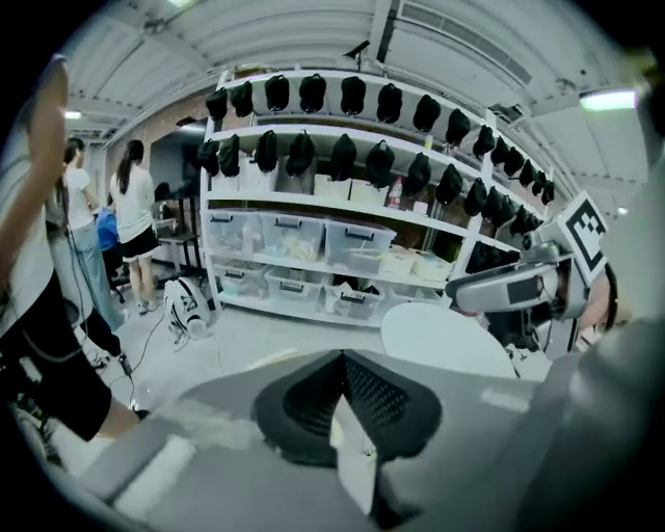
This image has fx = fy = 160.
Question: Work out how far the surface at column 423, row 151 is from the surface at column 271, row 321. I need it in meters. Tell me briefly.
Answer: Straight-line distance, the surface at column 423, row 151 to the surface at column 271, row 321: 1.679 meters.

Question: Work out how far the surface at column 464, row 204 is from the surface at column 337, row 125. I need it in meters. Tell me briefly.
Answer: Straight-line distance, the surface at column 464, row 204 to the surface at column 337, row 125: 1.295 meters.

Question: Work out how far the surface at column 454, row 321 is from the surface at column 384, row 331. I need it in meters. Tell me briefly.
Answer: Straight-line distance, the surface at column 454, row 321 to the surface at column 384, row 331: 0.365 meters.

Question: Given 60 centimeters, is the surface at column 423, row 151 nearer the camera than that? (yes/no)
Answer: no

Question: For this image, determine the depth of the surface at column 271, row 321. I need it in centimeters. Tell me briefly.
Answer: The z-distance from the camera to the surface at column 271, row 321 is 128.0 centimeters.

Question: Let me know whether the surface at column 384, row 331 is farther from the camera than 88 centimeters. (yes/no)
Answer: no

